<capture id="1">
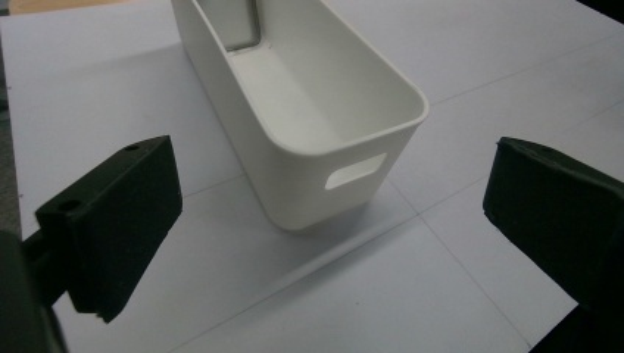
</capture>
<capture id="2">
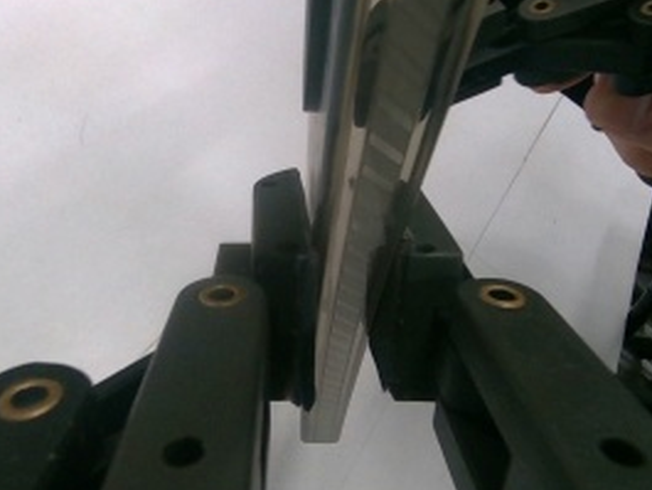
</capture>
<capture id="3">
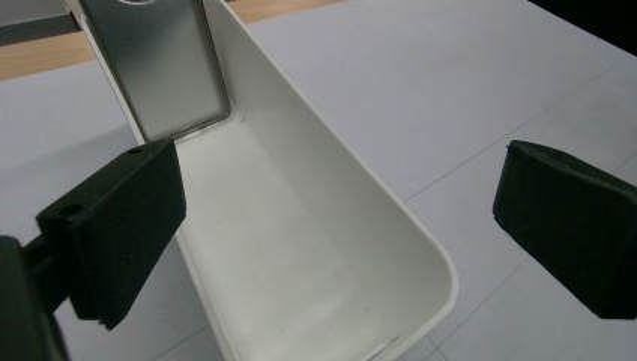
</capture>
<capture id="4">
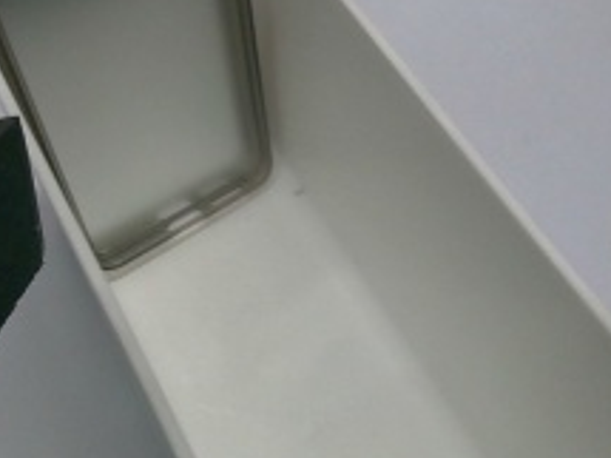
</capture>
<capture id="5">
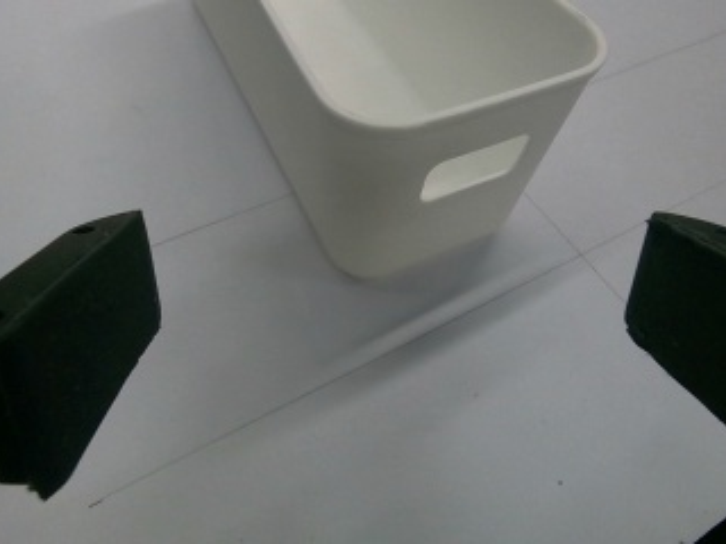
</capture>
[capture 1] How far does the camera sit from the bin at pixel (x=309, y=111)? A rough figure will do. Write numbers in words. Thirty centimetres.
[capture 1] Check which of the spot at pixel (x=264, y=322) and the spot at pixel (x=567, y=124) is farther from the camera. The spot at pixel (x=567, y=124).
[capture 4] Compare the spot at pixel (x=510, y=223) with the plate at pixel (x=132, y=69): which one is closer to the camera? The spot at pixel (x=510, y=223).
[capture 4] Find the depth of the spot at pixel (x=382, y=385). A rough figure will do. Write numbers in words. Twenty-two centimetres.
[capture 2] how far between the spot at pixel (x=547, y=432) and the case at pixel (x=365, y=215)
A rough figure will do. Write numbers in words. Four centimetres.
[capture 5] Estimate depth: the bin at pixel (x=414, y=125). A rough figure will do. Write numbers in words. Thirteen centimetres.
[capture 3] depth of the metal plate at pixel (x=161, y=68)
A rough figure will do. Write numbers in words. Twenty-five centimetres.
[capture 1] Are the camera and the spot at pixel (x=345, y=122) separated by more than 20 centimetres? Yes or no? Yes.
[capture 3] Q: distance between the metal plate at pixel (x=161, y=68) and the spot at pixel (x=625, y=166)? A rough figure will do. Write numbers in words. Forty-five centimetres.
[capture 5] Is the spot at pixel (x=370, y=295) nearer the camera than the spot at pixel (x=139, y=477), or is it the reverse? The spot at pixel (x=139, y=477).
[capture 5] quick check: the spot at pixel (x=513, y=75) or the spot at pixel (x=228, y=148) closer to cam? The spot at pixel (x=513, y=75).
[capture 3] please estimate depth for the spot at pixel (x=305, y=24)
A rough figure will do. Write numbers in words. Forty-two centimetres.
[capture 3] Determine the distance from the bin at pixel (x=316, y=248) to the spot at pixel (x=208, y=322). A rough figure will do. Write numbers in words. Eight centimetres.
